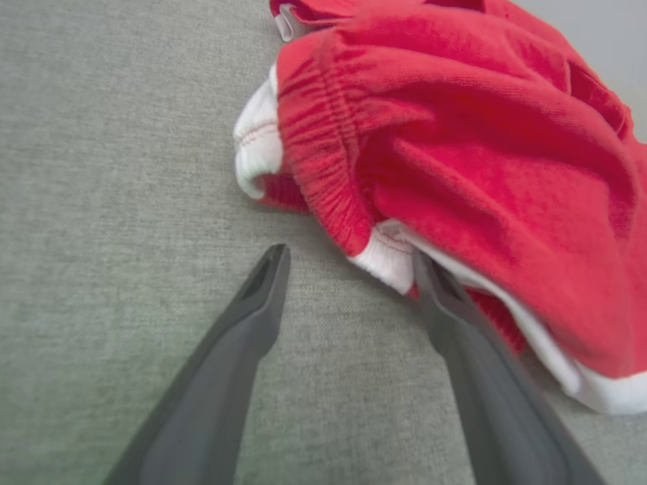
How far does the point at (124, 312) lie from the point of view of this shot?
(A) 208 millimeters
(B) 98 millimeters
(B)
Could you estimate how far the point at (158, 73) is from the camera?
(A) 273 millimeters
(B) 523 millimeters
(C) 142 millimeters
(C)
At what distance from the camera does the point at (126, 95) appear?
(A) 64 millimeters
(B) 31 millimeters
(C) 133 millimeters
(C)
How far is the point at (395, 431) from where the picture was taken?
(A) 47 millimeters
(B) 100 millimeters
(B)
Need depth of the point at (344, 314) from the camera.
(A) 35 millimeters
(B) 62 millimeters
(C) 112 millimeters
(C)
What's the camera depth reading for the point at (535, 293)?
(A) 40 millimeters
(B) 27 millimeters
(C) 58 millimeters
(D) 85 millimeters
(D)
What's the camera's distance to the point at (341, 457)?
(A) 95 millimeters
(B) 182 millimeters
(A)
In three-dimensional space, how far apart are the point at (126, 95) and the point at (535, 293)?
(A) 160 millimeters
(B) 866 millimeters
(C) 493 millimeters
(D) 281 millimeters
(A)
